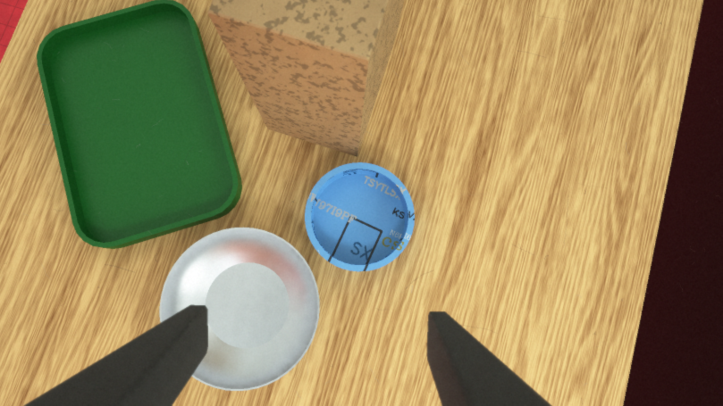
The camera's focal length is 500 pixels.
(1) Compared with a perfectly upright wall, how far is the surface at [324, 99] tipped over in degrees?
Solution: 0
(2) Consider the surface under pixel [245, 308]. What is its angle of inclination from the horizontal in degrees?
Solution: 0
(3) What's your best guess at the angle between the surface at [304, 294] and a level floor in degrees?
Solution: 40
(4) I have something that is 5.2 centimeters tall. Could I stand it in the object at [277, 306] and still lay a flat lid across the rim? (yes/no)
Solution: No.
